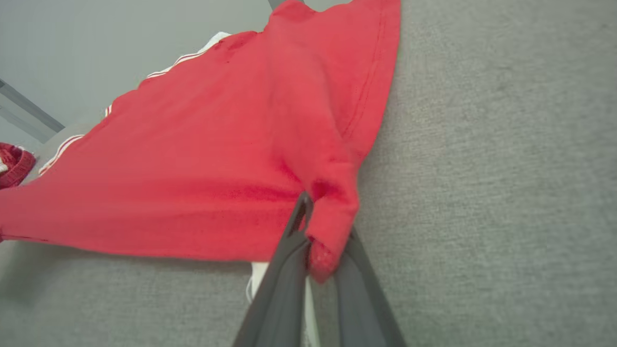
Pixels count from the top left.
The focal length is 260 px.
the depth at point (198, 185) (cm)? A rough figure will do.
About 16 centimetres from the camera.
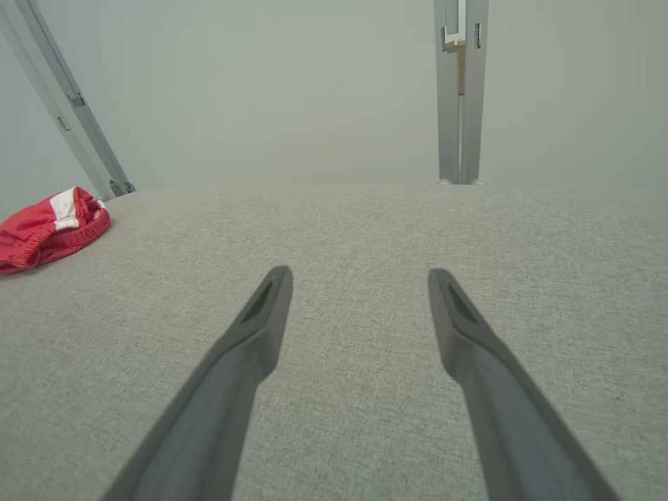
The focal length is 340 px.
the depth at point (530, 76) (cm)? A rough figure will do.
About 52 centimetres from the camera.
